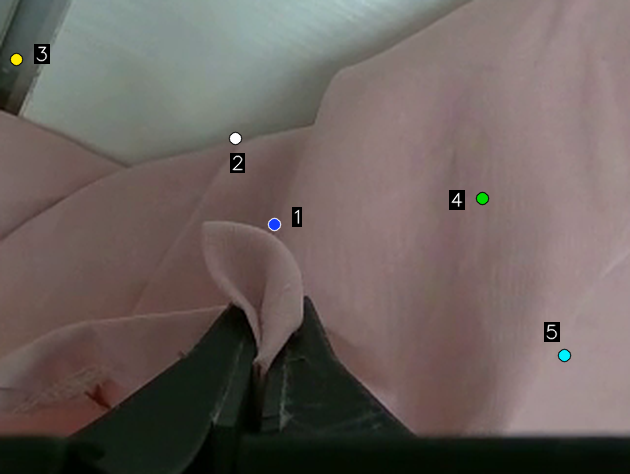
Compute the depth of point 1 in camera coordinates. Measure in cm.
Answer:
22.0 cm
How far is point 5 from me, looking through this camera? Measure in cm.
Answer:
23.8 cm
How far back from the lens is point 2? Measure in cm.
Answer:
23.3 cm
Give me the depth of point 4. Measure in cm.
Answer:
20.5 cm
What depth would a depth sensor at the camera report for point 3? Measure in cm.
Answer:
23.9 cm
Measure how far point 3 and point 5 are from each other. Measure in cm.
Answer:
19.5 cm
